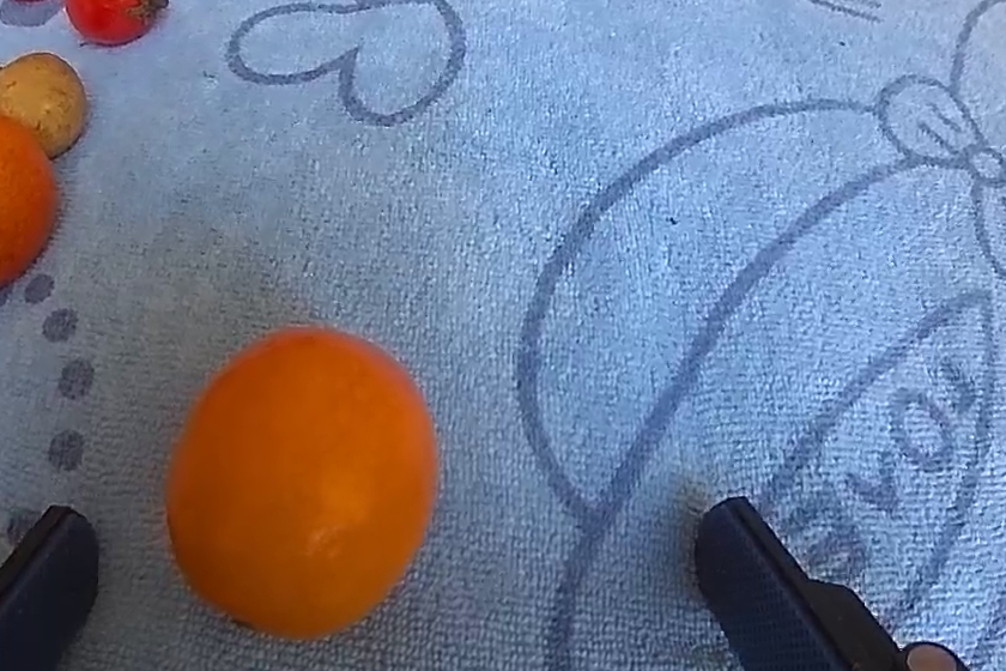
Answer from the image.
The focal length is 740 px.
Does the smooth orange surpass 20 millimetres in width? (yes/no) Yes.
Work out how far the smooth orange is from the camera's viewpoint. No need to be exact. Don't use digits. Eighty-eight millimetres.
